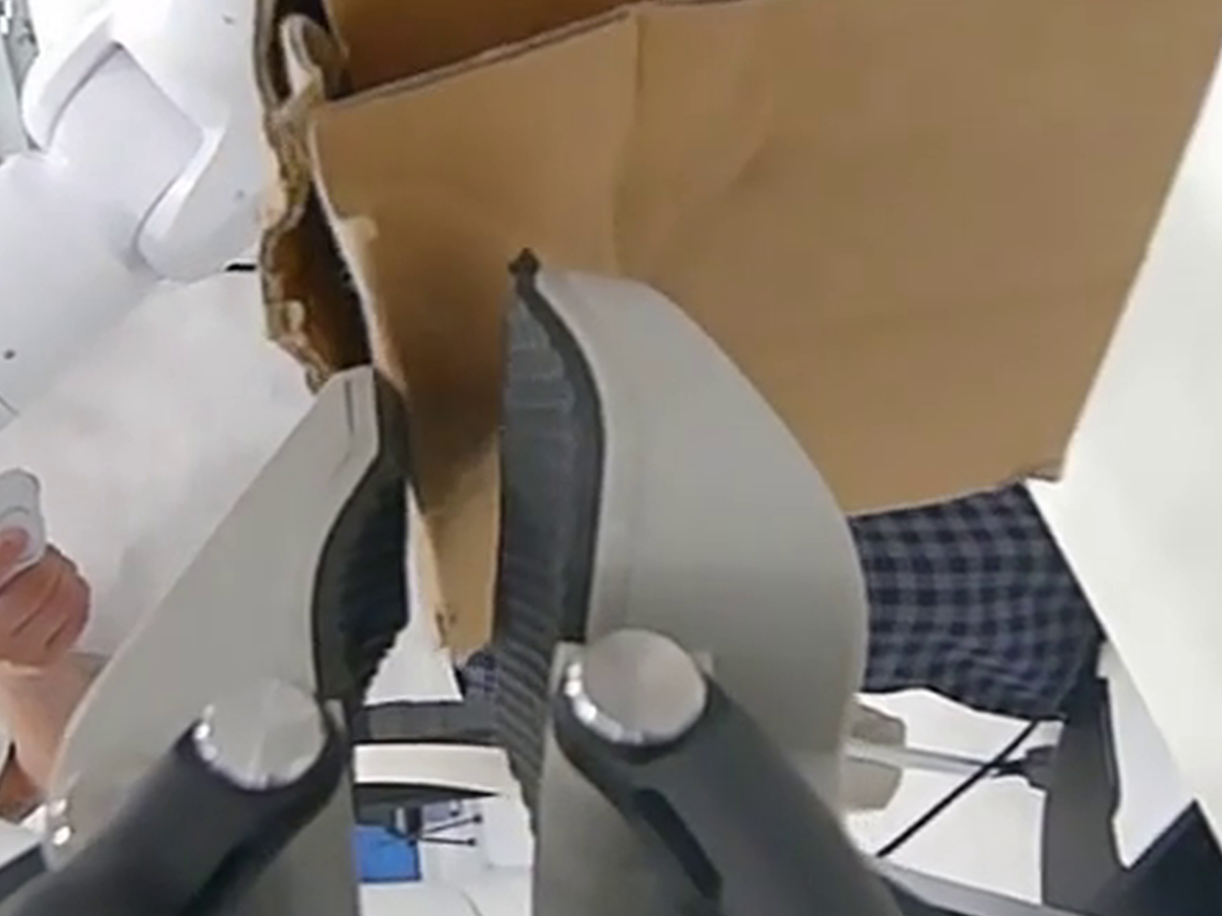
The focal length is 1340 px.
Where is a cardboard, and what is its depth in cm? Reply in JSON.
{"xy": [816, 1], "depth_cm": 11.6}
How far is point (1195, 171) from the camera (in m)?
0.361
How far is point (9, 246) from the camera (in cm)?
52.3
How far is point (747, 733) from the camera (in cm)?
8.1
